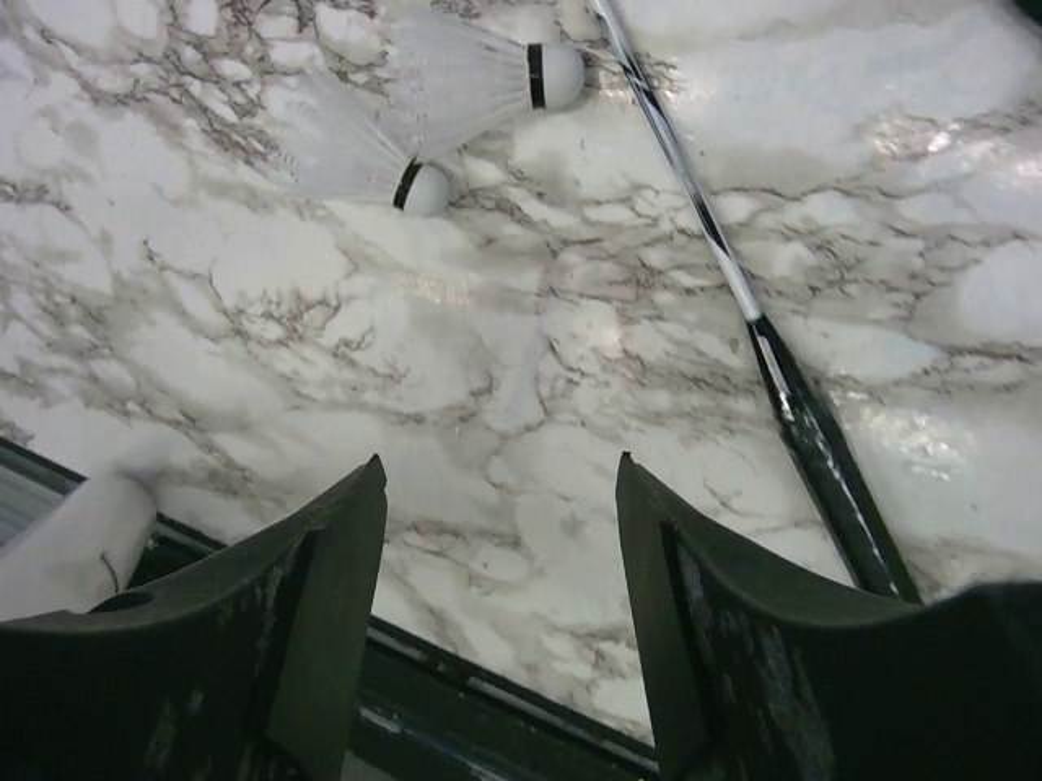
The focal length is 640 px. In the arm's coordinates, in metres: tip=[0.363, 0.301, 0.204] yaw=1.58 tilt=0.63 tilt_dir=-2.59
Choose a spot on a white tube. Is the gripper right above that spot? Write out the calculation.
White tube: pixel (74, 560)
Going straight down, the gripper lands at: (647, 312)
Gap right in the picture ~ -0.343 m
Gap up in the picture ~ -0.163 m
Picture right, in the arm's axes = (cos(yaw), sin(yaw)) = (cos(1.58), sin(1.58)) = (-0.009, 1.000)
Picture up, in the arm's axes = (-sin(yaw), cos(yaw)) = (-1.000, -0.009)
Move = gap right * picture right + gap up * picture up = -0.343 * (-0.009, 1.000) + (-0.163) * (-1.000, -0.009) = (0.166, -0.342) m
New position = tip + move = (0.363, 0.301) + (0.166, -0.342) = (0.529, -0.041) m
Length of the move = sqrt(0.166**2 + (-0.342)**2) = 0.380 m
Lined up (within 0.02 m)? 0.380 >= 0.02, so no
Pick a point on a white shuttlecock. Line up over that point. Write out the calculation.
White shuttlecock: pixel (464, 80)
Going straight down, the gripper lands at: (647, 312)
Gap right in the picture ~ -0.091 m
Gap up in the picture ~ 0.110 m
Picture right, in the arm's axes = (cos(yaw), sin(yaw)) = (cos(1.58), sin(1.58)) = (-0.009, 1.000)
Picture up, in the arm's axes = (-sin(yaw), cos(yaw)) = (-1.000, -0.009)
Move = gap right * picture right + gap up * picture up = -0.091 * (-0.009, 1.000) + 0.110 * (-1.000, -0.009) = (-0.109, -0.092) m
New position = tip + move = (0.363, 0.301) + (-0.109, -0.092) = (0.254, 0.209) m
Length of the move = sqrt((-0.109)**2 + (-0.092)**2) = 0.143 m
Lined up before moving (within 0.02 m)? 0.143 >= 0.02, so no
